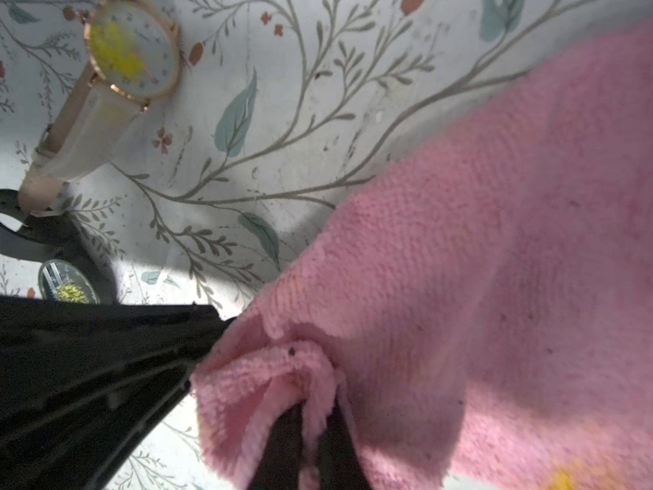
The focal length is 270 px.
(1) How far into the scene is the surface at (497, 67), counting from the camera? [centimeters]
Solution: 8.7 centimeters.
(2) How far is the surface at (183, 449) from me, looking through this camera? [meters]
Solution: 0.153 meters.
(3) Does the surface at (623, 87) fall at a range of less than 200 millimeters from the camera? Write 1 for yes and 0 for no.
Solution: 1
